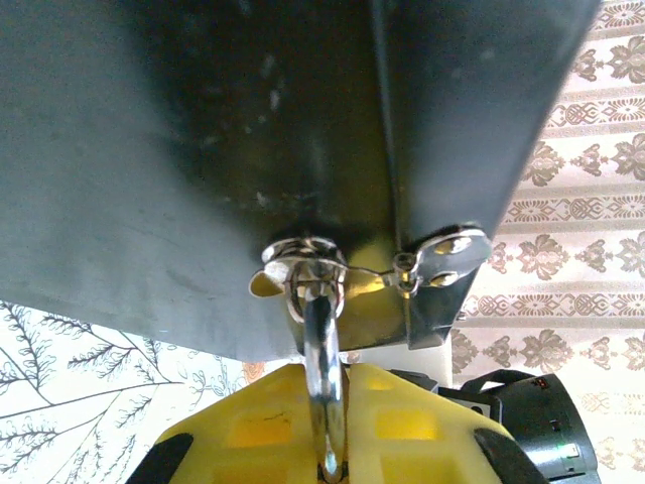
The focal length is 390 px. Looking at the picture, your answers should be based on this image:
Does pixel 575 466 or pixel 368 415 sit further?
pixel 575 466

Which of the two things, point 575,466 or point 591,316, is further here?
point 591,316

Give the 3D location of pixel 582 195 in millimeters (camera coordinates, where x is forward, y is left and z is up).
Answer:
(575, -379, 70)

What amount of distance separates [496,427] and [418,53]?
5.8 centimetres

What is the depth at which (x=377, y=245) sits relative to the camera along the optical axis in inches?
2.83

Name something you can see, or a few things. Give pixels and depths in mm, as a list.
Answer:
- clasp [443, 253]: 72 mm

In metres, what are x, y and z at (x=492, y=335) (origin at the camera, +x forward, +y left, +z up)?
(0.593, -0.252, -0.141)

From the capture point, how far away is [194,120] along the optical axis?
49mm

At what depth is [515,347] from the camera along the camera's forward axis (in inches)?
23.08

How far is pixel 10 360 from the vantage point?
3.78 inches

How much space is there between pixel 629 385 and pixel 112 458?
67.5 cm

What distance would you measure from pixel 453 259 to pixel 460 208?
1.4cm

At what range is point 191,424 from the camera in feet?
0.217

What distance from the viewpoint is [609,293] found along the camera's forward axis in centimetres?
56.4

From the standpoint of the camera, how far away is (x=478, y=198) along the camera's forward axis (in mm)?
60

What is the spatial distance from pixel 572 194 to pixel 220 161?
650 millimetres

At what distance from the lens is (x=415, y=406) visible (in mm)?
71

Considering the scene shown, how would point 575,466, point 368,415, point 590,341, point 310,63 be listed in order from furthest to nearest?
point 590,341 > point 575,466 > point 368,415 > point 310,63
